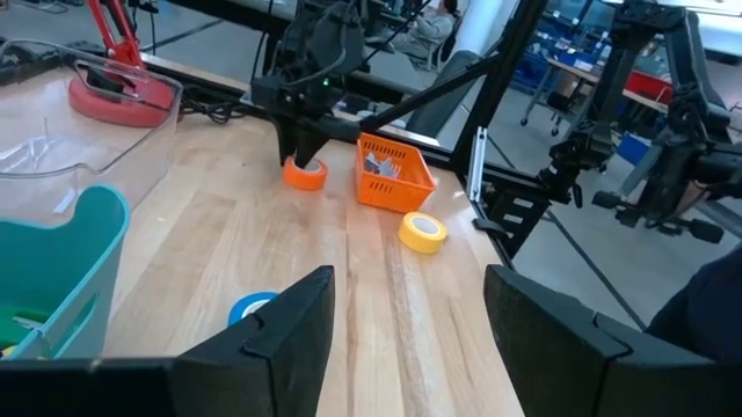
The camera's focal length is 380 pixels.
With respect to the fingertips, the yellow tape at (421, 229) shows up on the right side of the frame.
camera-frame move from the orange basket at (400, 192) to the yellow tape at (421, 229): 2.4 centimetres to the right, 5.0 centimetres down and 4.3 centimetres back
